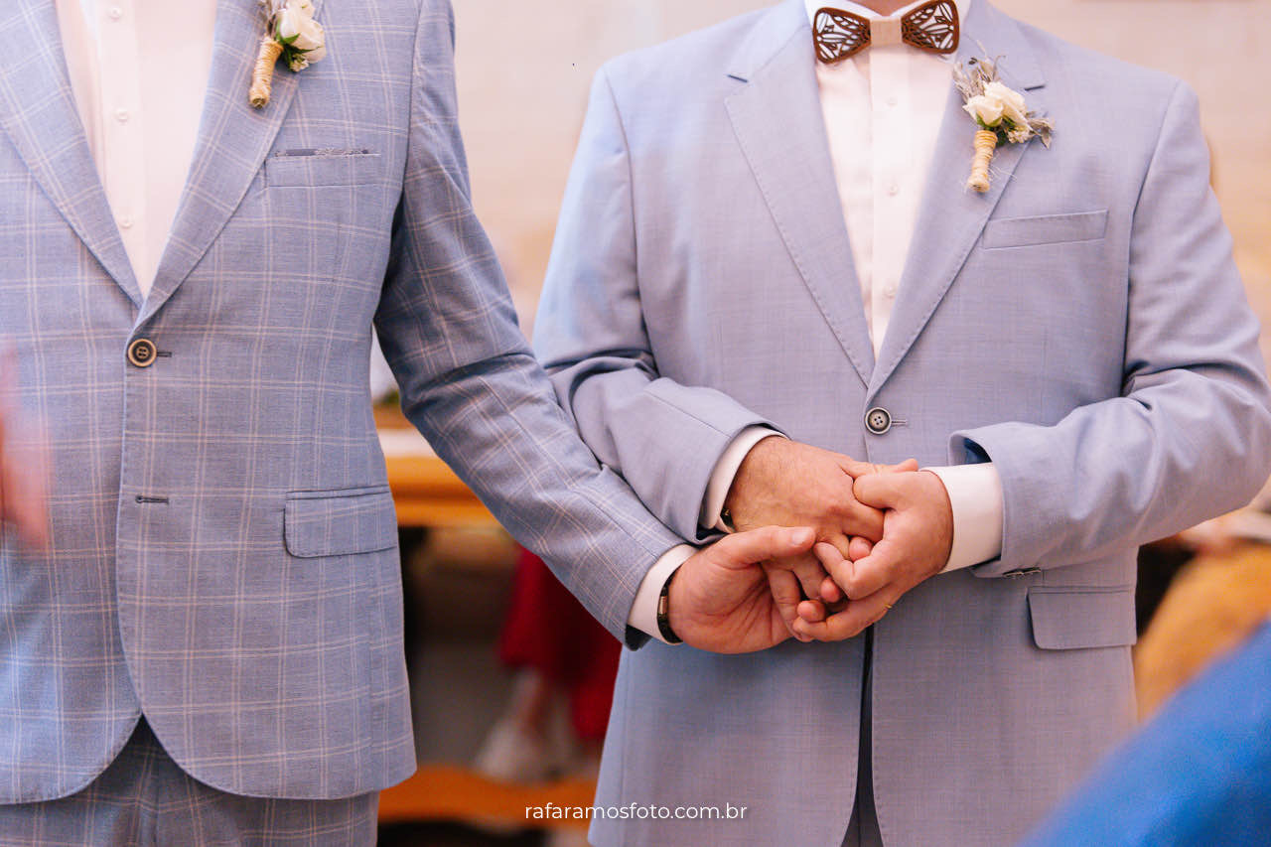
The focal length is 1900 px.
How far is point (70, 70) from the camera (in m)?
1.22
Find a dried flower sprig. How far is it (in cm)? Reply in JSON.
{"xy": [995, 116], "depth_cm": 140.8}
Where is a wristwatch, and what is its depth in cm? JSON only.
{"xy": [666, 612], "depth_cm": 138.8}
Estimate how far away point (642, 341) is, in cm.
149.1
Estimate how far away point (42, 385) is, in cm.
119.6
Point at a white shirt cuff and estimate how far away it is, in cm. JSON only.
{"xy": [972, 512], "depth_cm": 133.6}
